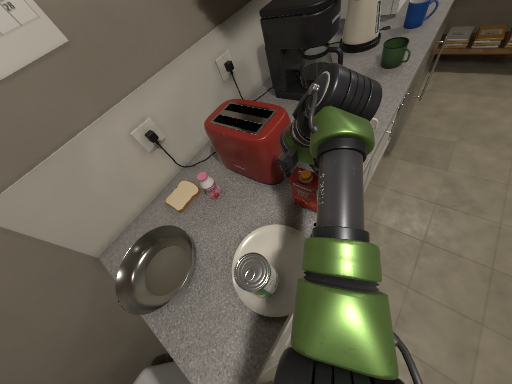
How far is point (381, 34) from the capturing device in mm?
979

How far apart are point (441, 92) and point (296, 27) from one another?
2045 mm

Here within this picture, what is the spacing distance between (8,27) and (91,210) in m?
0.44

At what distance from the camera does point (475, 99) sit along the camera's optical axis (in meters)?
1.72

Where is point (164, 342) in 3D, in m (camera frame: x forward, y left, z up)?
(0.480, 0.219, -0.361)

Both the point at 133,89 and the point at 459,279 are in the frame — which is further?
the point at 459,279

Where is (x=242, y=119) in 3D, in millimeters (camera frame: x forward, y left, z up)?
(569, 38, 206)

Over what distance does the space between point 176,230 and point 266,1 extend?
100.5 centimetres

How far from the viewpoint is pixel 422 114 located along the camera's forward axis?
1778 millimetres

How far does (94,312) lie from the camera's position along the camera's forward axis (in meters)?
0.75

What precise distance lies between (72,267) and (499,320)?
1.84 m

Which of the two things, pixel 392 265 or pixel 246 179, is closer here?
pixel 246 179

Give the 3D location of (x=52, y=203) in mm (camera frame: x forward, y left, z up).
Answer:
(534, 544, -31)

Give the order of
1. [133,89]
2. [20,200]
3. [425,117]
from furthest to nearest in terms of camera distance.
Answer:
[425,117], [133,89], [20,200]

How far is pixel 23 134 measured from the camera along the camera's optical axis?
0.46 metres

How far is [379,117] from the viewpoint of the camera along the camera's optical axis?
2.259 ft

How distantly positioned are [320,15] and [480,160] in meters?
1.65

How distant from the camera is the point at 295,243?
51.9 cm

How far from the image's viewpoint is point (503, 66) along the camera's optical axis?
1831 millimetres

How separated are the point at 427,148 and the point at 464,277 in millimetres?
971

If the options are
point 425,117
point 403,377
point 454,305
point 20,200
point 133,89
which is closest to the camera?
point 20,200

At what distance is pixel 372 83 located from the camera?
0.25 m

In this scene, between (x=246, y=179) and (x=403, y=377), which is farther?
(x=403, y=377)
